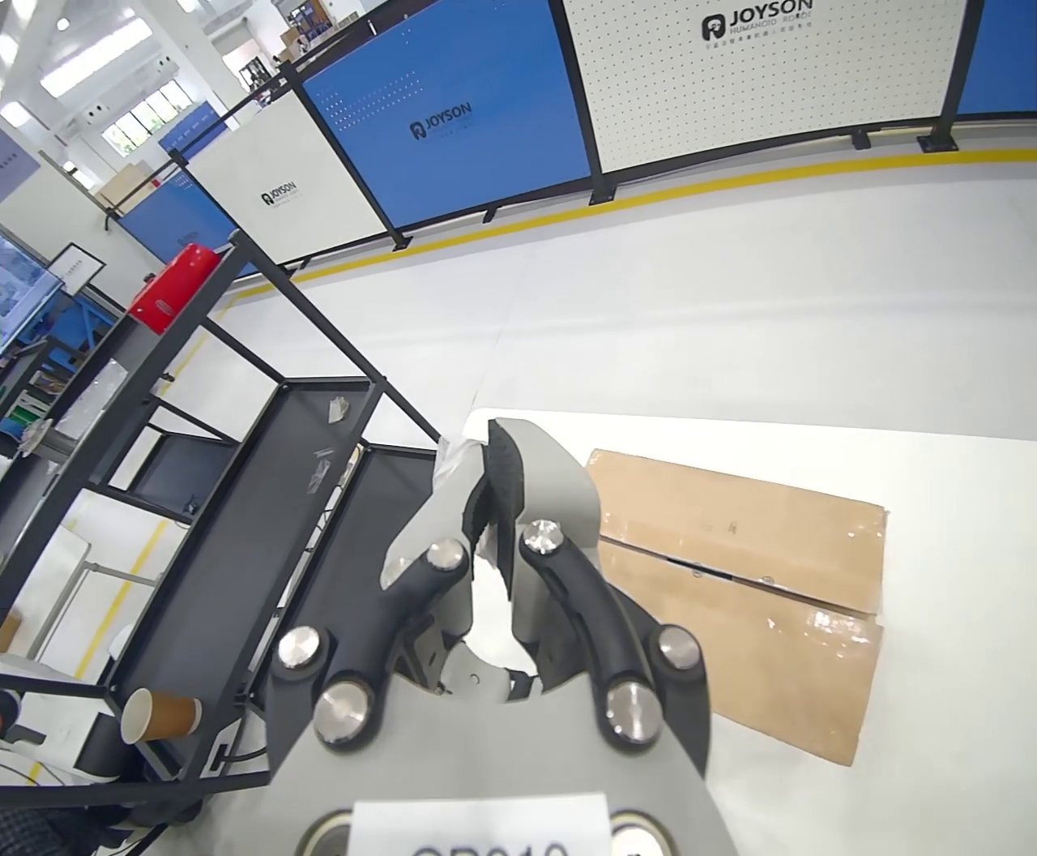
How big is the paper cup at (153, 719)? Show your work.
Real span ≈ 11.8 cm
Edge pixels: (123, 713), (196, 728)
Apparent span = sqrt((196 - 123)^2 + (728 - 713)^2) = 75 px
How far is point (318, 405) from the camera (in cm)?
90.5
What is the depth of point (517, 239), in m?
2.307
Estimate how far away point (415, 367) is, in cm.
204.4
